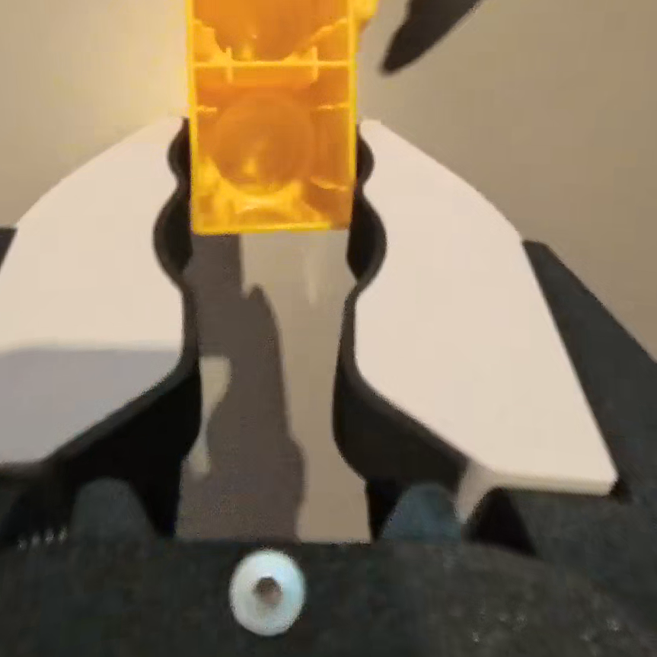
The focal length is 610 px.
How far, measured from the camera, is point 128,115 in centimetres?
27.1

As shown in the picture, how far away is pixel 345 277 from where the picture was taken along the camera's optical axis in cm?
30.6

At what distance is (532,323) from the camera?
0.277ft

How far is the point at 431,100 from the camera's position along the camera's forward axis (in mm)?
305

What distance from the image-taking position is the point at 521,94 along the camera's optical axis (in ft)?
1.037

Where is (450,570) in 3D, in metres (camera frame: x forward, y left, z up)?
(0.059, -0.010, -0.019)

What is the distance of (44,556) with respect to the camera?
0.056 meters

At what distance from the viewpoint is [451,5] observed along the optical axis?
0.301 meters

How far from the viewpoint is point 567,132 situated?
0.325 m

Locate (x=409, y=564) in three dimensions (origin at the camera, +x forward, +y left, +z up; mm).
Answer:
(59, -6, -18)

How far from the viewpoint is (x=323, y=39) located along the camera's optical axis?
0.368 feet
